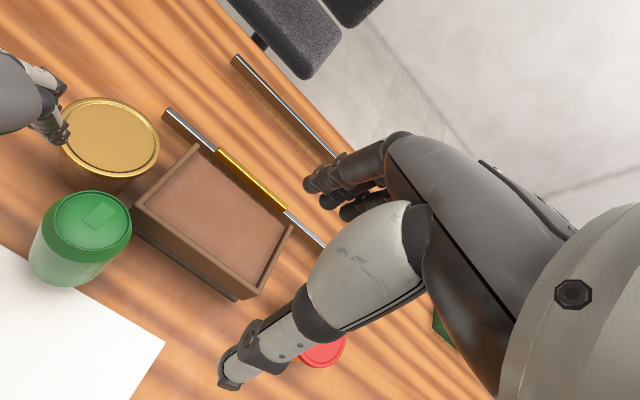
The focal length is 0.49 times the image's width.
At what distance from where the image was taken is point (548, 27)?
105.64 inches

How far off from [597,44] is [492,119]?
95.2 cm

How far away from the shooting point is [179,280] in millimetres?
421

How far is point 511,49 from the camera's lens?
9.419 feet

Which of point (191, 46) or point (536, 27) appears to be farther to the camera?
point (536, 27)

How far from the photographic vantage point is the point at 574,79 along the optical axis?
2.88 metres

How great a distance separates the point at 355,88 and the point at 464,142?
176.5cm

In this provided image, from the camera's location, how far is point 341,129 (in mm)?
2144

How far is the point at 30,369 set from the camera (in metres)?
0.30

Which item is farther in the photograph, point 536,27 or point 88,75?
point 536,27

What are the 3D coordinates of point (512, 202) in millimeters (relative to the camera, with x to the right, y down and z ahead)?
(40, 1, 67)

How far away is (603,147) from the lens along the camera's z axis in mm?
3187

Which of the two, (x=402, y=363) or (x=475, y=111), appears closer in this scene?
(x=402, y=363)

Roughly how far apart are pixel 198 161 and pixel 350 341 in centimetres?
39.5

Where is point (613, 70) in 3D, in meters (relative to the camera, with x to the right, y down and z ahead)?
(2.467, -1.089, 2.743)

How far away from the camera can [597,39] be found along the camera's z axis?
8.649 feet

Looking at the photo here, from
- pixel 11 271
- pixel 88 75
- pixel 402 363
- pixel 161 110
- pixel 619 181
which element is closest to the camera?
pixel 11 271

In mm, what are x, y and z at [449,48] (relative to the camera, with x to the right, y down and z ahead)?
(1199, -1403, 3020)

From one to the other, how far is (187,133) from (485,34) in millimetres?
3194

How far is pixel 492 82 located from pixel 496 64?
170mm

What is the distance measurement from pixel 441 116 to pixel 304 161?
3230mm

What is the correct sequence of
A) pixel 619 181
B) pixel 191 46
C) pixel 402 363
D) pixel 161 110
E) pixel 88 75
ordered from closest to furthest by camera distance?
pixel 88 75 < pixel 161 110 < pixel 191 46 < pixel 402 363 < pixel 619 181

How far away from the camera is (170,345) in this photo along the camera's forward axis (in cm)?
38.8
